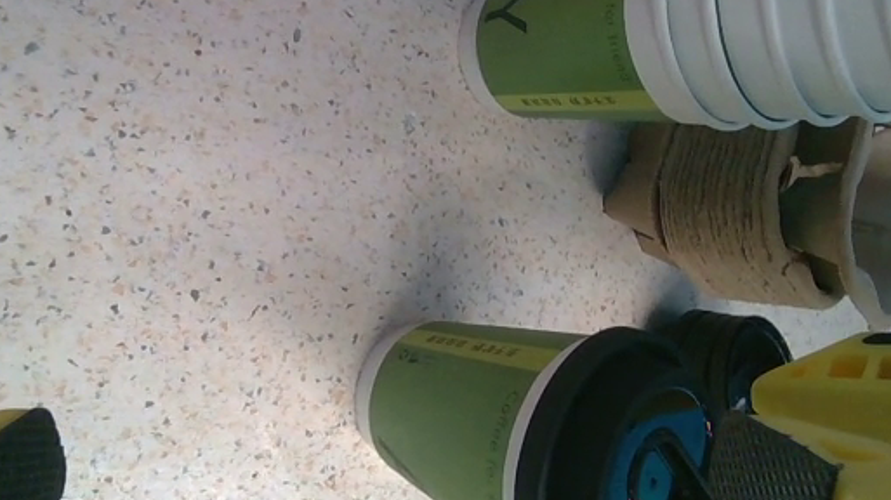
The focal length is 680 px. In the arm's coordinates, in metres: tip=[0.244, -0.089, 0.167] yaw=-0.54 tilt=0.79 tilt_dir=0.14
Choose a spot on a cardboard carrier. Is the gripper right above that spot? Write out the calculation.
Cardboard carrier: pixel (725, 235)
Going straight down, the gripper lands at: (88, 301)
Offset right in the image: about 0.253 m
Offset up in the image: about 0.017 m
Image right, in the arm's axes = (cos(yaw), sin(yaw)) = (cos(-0.54), sin(-0.54)) = (0.858, -0.514)
Image up, in the arm's axes = (-sin(yaw), cos(yaw)) = (0.514, 0.858)
Move = offset right * image right + offset up * image up = 0.253 * (0.858, -0.514) + 0.017 * (0.514, 0.858) = (0.226, -0.115) m
Target = tip + move = (0.244, -0.089) + (0.226, -0.115) = (0.470, -0.204) m
Length of the move = sqrt(0.226^2 + (-0.115)^2) = 0.254 m
Lined up (within 0.02 m)? 0.254 >= 0.02, so no
